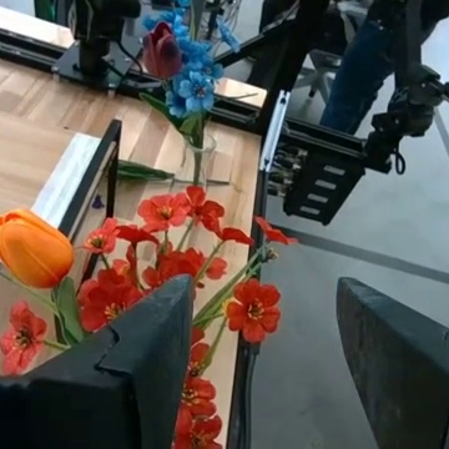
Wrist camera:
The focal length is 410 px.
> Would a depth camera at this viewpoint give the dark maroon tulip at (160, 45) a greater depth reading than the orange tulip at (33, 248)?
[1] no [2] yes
[2] yes
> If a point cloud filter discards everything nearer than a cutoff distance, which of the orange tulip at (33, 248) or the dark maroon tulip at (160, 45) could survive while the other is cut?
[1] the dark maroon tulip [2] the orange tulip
[1] the dark maroon tulip
